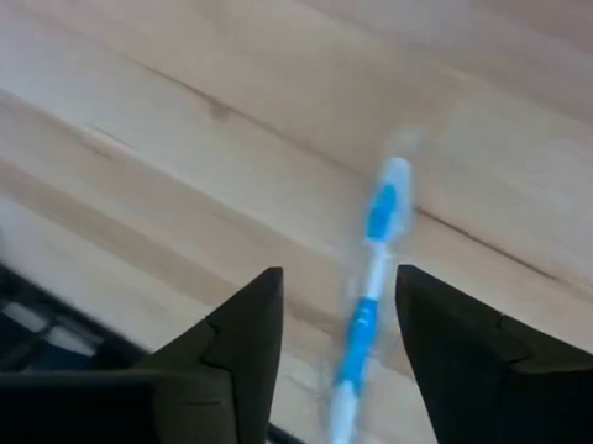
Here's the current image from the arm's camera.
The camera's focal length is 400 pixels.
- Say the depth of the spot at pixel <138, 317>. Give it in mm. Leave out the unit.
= 257
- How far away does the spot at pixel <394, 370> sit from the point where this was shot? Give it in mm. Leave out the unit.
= 193
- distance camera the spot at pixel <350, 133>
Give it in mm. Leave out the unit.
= 146
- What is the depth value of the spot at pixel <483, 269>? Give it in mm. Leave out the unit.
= 151
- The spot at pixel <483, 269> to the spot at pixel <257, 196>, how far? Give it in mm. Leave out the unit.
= 96
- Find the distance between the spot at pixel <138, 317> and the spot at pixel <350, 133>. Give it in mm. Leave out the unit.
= 187
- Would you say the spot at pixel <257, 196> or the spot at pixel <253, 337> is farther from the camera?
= spot at pixel <257, 196>
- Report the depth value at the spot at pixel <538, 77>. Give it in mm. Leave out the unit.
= 115
